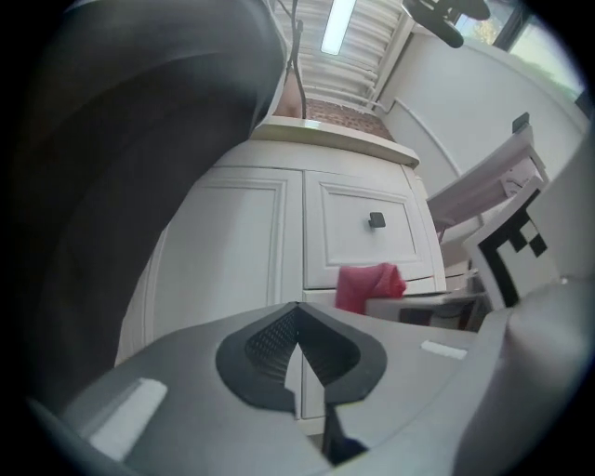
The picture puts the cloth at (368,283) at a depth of 139 millimeters.
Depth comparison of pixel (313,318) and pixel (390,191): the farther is pixel (390,191).
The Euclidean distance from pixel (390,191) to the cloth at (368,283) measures 254 millimeters.
